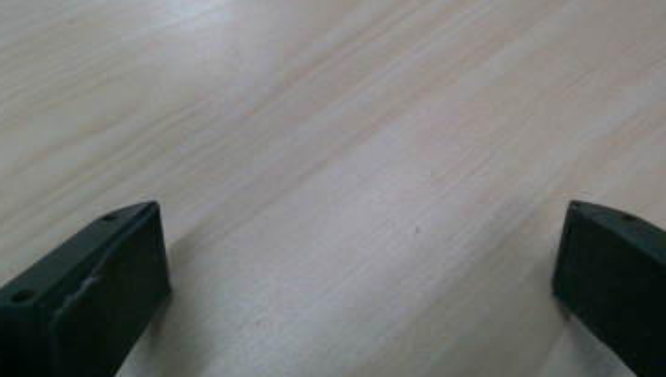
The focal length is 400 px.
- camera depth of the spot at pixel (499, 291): 11 cm
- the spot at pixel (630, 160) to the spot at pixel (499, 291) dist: 6 cm
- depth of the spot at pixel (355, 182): 12 cm
